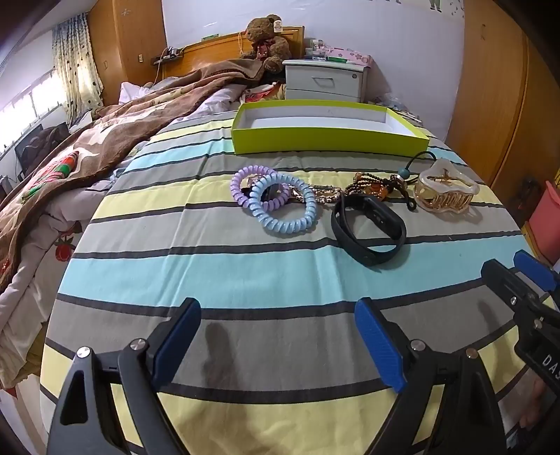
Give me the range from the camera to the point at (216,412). About 8.6 centimetres
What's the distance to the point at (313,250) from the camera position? About 15.6 centimetres
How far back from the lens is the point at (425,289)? About 12.8 centimetres
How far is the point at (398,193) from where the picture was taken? About 19.9 centimetres
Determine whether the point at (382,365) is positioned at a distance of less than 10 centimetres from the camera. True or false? True
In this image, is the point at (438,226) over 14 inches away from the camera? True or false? False
